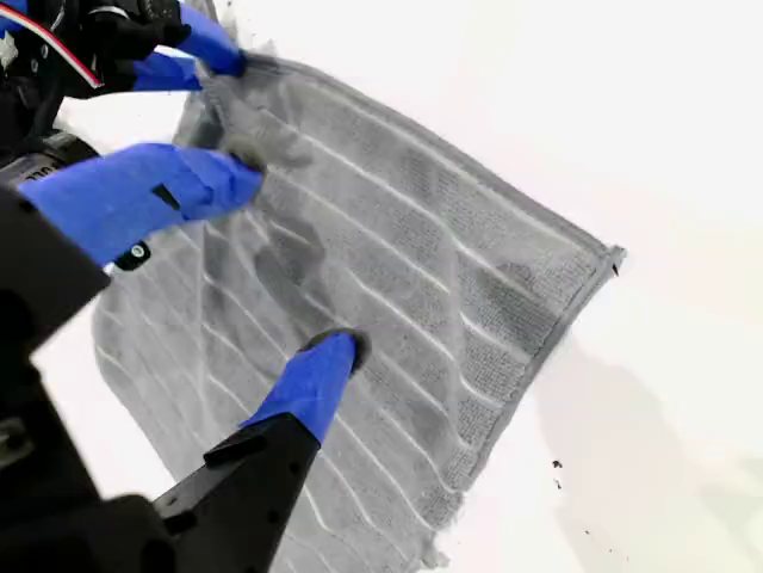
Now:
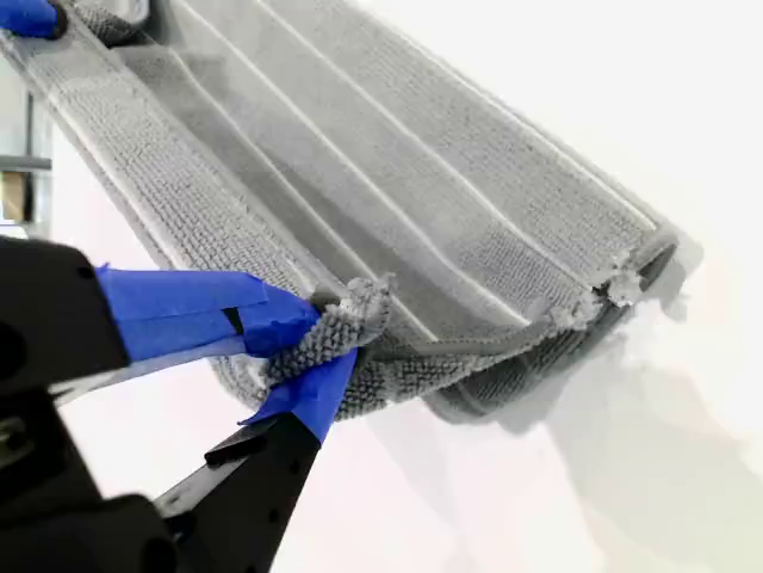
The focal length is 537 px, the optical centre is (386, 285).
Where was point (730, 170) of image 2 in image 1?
[541, 465]
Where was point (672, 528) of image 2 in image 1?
out of view
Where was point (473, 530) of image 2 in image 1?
out of view
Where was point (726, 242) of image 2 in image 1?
[540, 510]
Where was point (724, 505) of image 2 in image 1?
out of view
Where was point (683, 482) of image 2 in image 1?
out of view
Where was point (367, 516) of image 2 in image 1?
out of view
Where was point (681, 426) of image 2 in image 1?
out of view
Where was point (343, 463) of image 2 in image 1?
out of view
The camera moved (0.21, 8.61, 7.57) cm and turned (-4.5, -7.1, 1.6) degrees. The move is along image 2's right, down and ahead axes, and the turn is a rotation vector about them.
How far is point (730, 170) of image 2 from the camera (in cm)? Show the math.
In image 1: (541, 465)
Lens distortion: small
Without the rotation = (541, 465) rotated by (4.5, 7.1, -1.6) degrees = (616, 421)
Parallax in y = 421 - 170 = 251 px
Pixels from centre = 421 - 285 = 136 px
Depth = (focal length × move down - pixels from centre × move ahead) / parallax = (537 × 8.61 - 136 × 7.57) / 251 = (4623.57 - 1029.52) / 251 = 3594.05 / 251 = 14.3 cm
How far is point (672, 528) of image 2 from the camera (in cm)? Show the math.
In image 1: out of view, so can't triangulate
Depth by eye ≈ 16.6 cm
